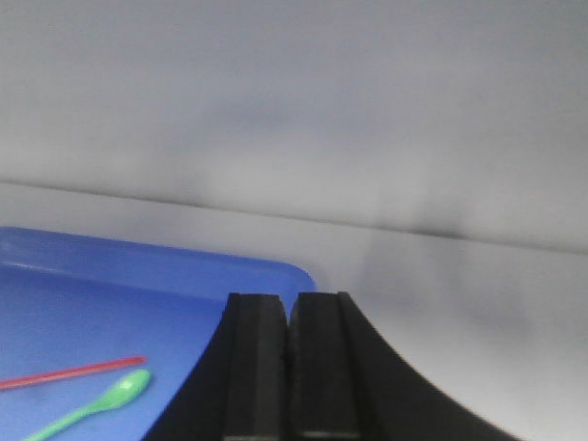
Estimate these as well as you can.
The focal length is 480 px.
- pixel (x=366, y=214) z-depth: 0.498 m.
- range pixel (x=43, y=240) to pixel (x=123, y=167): 0.158 m.
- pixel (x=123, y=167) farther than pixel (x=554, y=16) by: 0.191 m.
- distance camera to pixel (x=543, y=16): 0.374 m.
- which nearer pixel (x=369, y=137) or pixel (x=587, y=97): Pixel (x=587, y=97).
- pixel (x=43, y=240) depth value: 0.428 m.
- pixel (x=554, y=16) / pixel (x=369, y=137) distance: 0.176 m.
